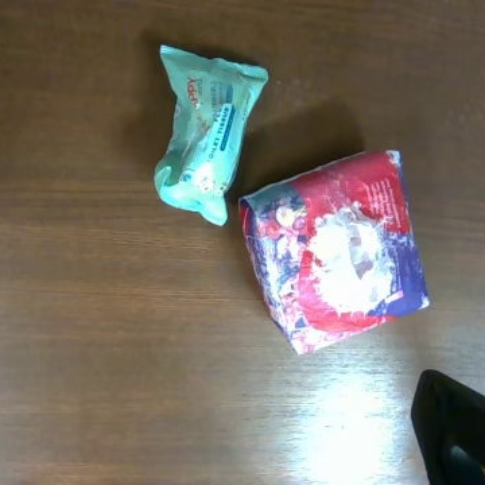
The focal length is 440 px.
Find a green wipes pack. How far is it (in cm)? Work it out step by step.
Location: (216, 85)
Endpoints: (181, 208), (215, 59)
Size in pixels = sqrt((215 - 181)**2 + (208 - 59)**2) = 153 px
Real size ~ 11.2 cm
Distance from the camera = focal length * real size / size in pixels = 440 * 11.2 / 153 = 32.2 cm
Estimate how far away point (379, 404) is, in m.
0.42
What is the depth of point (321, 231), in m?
0.32
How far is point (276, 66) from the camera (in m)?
0.35
